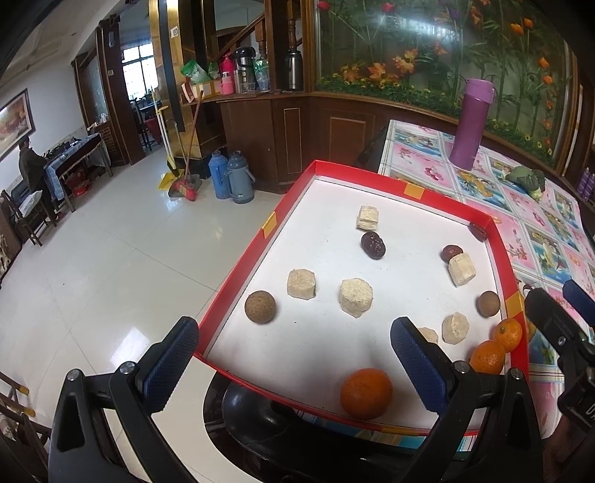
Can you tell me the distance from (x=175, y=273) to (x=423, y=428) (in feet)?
4.454

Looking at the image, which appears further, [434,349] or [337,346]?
[337,346]

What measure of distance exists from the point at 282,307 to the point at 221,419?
0.102 metres

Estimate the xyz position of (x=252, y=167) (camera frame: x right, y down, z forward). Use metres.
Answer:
(-0.312, -0.619, 1.581)

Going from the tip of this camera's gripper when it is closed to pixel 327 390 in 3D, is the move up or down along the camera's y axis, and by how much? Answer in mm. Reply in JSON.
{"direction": "down", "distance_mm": 57}

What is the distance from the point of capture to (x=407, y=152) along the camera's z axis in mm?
408

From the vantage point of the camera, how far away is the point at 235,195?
157.9 centimetres

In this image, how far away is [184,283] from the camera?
3.805ft

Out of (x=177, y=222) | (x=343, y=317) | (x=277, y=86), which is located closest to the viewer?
(x=343, y=317)

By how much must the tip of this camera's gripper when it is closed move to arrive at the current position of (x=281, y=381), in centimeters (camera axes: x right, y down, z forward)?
(-0.9, 5.2, 0.4)

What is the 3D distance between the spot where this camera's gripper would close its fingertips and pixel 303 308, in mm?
43

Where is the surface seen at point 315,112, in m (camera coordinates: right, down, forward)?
(0.128, -0.881, 1.258)

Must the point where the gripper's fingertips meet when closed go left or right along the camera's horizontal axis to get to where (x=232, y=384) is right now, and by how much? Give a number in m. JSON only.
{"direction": "left", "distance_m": 0.046}

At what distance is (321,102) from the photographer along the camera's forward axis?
3.904 ft

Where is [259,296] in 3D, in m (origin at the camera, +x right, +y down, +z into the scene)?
(-0.025, 0.031, 0.157)

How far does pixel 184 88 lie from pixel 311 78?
991mm

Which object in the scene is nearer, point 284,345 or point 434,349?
point 434,349

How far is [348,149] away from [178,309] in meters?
1.381

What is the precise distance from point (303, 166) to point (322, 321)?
5.070 feet

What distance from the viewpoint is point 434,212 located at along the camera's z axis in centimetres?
26.0

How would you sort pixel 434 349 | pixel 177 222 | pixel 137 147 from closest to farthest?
pixel 434 349
pixel 177 222
pixel 137 147

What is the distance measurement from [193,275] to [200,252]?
6.81 inches

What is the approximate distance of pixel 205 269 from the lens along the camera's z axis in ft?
4.013

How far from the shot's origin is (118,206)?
1785 millimetres

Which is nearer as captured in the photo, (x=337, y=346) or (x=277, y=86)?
(x=337, y=346)

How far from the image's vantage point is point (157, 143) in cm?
294.3

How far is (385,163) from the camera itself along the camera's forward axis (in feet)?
1.158
